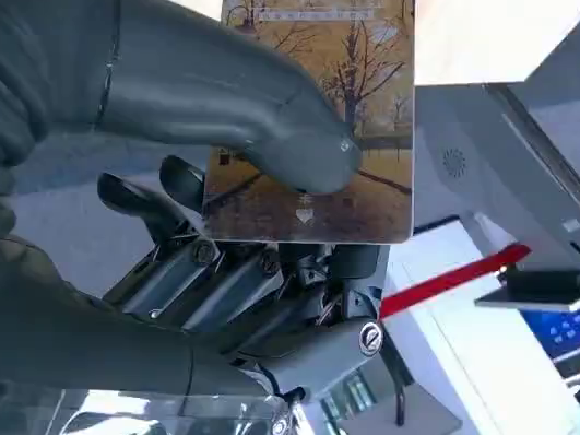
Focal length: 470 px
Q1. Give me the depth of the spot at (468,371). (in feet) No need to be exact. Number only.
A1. 12

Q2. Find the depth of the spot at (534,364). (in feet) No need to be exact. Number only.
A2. 12

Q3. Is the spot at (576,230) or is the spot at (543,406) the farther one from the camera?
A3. spot at (543,406)

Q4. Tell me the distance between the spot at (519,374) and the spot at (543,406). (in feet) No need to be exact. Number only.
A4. 1

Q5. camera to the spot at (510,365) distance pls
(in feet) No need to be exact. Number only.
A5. 12

